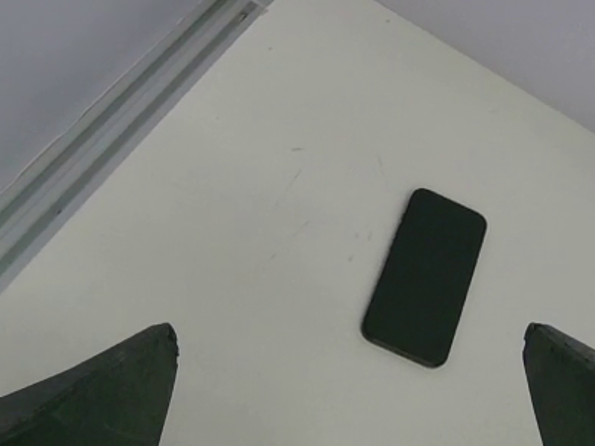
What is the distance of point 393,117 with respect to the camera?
53.8 centimetres

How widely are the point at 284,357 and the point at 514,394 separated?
0.18 m

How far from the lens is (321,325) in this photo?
43.2 cm

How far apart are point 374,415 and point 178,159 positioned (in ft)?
0.82

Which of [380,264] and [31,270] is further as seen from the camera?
[380,264]

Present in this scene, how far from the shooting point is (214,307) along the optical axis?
16.80 inches

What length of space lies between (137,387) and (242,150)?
383 millimetres

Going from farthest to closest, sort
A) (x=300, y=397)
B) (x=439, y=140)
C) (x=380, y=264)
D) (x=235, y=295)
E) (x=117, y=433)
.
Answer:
(x=439, y=140) → (x=380, y=264) → (x=235, y=295) → (x=300, y=397) → (x=117, y=433)

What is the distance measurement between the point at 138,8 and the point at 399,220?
0.945 ft

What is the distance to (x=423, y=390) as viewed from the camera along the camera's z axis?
420mm

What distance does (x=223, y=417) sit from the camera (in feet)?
1.28

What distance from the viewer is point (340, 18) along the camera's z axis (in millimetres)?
585

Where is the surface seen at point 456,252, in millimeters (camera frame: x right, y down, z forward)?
(132, 24, 474)

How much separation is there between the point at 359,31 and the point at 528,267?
0.28 m

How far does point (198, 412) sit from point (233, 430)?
0.03 m

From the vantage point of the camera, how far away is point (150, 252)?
440 mm

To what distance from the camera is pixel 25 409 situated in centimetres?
9.2

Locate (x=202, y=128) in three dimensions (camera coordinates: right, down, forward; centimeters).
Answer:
(-7.7, -7.8, 49.9)

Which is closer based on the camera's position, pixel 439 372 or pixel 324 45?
pixel 439 372

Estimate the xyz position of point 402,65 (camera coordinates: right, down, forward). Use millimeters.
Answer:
(103, -152, 570)

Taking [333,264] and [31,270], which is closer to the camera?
[31,270]

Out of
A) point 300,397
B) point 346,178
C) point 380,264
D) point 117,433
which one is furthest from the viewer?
point 346,178

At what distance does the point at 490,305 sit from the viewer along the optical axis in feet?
1.52
